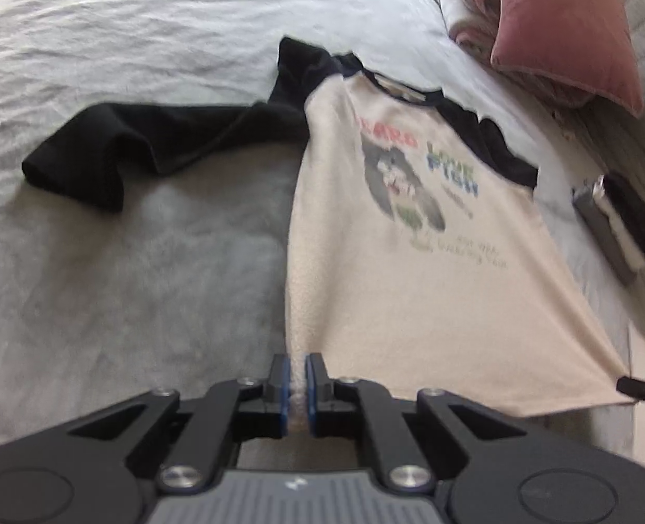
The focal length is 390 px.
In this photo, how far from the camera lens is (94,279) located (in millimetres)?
203

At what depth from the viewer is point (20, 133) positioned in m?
0.225

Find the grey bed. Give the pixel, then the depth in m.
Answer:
(91, 34), 0.321 m

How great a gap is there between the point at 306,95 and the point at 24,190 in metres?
0.277

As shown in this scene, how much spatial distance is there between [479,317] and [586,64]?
2.556ft

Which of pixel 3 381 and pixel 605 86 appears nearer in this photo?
pixel 3 381

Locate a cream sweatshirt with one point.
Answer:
[404, 269]

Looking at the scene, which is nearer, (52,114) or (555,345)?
(52,114)

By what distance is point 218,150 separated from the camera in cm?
30.0

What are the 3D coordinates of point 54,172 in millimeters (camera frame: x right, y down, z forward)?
(-177, -61, 210)

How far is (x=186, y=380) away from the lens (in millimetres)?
199

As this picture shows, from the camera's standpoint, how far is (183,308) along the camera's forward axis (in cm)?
22.0

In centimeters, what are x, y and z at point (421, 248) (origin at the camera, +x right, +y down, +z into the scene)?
(8.2, -1.2, 31.7)

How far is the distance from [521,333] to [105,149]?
34.3cm

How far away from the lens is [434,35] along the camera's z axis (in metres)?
0.809

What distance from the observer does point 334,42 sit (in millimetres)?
527

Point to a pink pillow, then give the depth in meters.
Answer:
[566, 2], 0.619 meters

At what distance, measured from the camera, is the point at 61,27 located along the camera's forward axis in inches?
12.09

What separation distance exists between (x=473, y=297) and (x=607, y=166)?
92.1 cm

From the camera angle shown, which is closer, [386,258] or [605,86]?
[386,258]
